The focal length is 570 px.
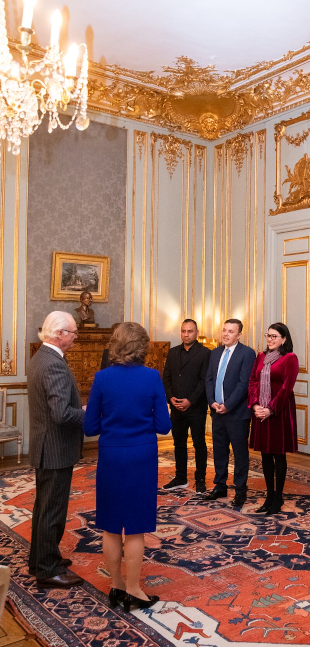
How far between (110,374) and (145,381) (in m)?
0.18

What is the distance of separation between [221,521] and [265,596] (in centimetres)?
127

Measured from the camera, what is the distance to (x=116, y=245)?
7875 millimetres

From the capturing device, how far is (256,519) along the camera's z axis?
4.55 meters

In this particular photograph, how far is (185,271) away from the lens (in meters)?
8.59

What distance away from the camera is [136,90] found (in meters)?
7.77

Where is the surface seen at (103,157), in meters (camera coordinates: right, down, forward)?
(-0.70, -2.25, 7.75)

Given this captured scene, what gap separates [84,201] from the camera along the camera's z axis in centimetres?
757

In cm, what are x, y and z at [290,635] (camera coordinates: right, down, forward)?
(66, 153, 280)

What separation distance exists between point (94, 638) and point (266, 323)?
5.62 meters

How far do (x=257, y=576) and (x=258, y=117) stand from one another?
634 cm

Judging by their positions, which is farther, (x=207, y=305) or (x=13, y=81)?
(x=207, y=305)

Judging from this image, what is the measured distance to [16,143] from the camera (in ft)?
15.8

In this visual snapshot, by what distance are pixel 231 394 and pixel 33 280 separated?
3309 mm

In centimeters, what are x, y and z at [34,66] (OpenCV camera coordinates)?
(-144, -307, 685)

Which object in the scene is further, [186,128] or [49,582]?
[186,128]

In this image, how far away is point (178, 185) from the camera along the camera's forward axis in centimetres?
851

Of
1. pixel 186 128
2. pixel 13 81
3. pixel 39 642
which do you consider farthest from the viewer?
pixel 186 128

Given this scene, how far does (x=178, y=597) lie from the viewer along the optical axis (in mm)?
3205

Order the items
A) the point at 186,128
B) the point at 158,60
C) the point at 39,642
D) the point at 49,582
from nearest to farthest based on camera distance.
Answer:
1. the point at 39,642
2. the point at 49,582
3. the point at 158,60
4. the point at 186,128

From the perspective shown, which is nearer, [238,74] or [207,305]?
[238,74]

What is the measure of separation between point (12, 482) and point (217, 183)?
5.40m

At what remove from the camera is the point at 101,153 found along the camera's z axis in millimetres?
7730
